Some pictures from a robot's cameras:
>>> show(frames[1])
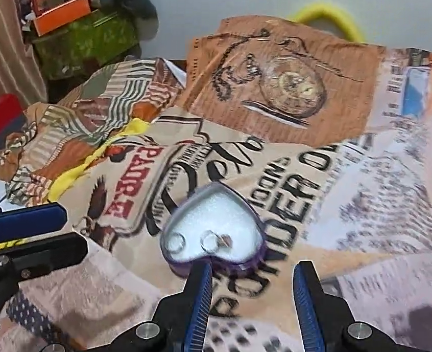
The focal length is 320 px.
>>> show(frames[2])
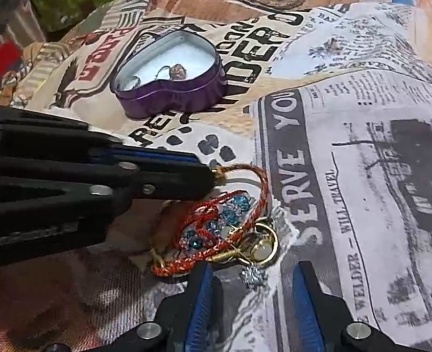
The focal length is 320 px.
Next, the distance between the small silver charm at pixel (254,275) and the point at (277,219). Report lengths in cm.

approximately 3.1 cm

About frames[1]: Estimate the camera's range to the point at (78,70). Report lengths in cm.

approximately 145.2 cm

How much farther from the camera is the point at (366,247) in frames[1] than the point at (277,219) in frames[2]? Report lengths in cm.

12.0 cm

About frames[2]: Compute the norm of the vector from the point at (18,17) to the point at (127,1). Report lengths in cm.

approximately 92.8 cm

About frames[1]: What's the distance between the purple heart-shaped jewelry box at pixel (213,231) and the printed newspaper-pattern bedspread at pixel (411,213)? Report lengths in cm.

approximately 20.5 cm

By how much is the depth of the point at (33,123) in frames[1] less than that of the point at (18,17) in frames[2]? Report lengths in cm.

44.8 cm

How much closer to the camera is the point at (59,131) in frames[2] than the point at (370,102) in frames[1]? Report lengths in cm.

41.9 cm

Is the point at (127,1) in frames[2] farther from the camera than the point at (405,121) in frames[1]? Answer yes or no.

yes

